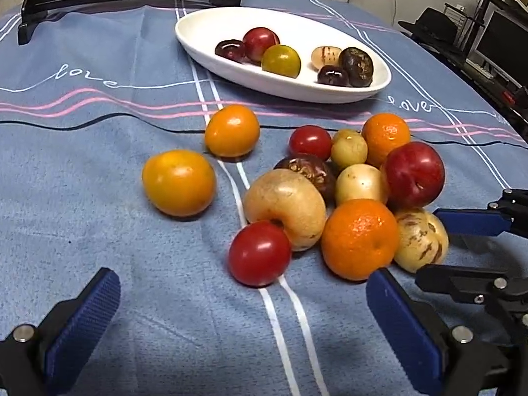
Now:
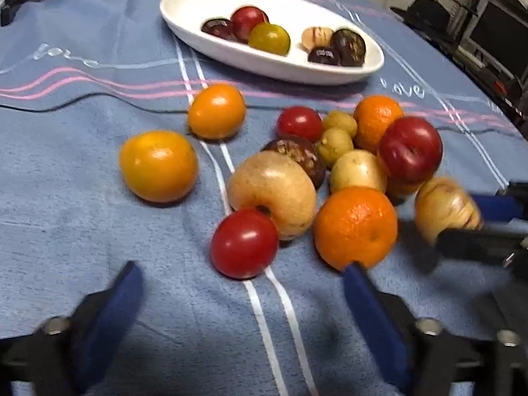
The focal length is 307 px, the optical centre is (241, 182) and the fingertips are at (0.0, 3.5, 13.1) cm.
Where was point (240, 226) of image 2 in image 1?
[255, 238]
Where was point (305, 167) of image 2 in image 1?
[316, 183]
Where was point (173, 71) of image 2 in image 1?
[189, 92]
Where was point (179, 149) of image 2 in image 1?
[198, 167]
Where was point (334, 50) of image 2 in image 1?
[343, 69]
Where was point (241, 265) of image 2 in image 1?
[257, 274]
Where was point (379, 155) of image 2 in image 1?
[383, 171]
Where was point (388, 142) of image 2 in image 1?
[393, 164]
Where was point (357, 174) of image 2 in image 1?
[358, 187]
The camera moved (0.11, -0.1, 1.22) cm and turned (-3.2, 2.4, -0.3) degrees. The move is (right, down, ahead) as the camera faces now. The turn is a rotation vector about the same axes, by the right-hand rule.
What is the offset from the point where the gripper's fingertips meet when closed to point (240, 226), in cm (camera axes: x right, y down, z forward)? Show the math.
Match in image 1: (255, 238)
Lens distortion: small
With the camera's turn undone = (255, 238) rotated by (3.2, -2.4, 0.3) degrees = (242, 220)
Parallax in y = 220 - 226 = -6 px, too small to triangulate
Depth by eye: about 12.8 cm
Right of the camera = (x - centre x) * depth / focal length = (240 - 241) * 12.8 / 307 = 0.0 cm
Down from the camera = (y - centre y) * depth / focal length = (226 - 182) * 12.8 / 307 = 1.8 cm
From the fingertips = (right, down, depth) - fingertips = (0.0, 1.8, 12.8) - (0.0, 3.5, 13.1) = (0.0, -1.7, -0.3) cm
Is that point where the fingertips would close? maybe
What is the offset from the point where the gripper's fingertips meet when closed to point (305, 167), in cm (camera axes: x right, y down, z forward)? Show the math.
Match in image 1: (316, 183)
Lens distortion: small
With the camera's turn undone = (316, 183) rotated by (3.2, -2.4, 0.3) degrees = (303, 166)
Parallax in x = 303 - 305 = -2 px, too small to triangulate
Depth by eye: about 17.4 cm
Right of the camera = (x - centre x) * depth / focal length = (305 - 241) * 17.4 / 307 = 3.6 cm
Down from the camera = (y - centre y) * depth / focal length = (167 - 182) * 17.4 / 307 = -0.9 cm
From the fingertips = (right, down, depth) - fingertips = (3.6, -0.9, 17.4) - (0.0, 3.5, 13.1) = (3.6, -4.4, 4.3) cm
Is that point where the fingertips would close? no
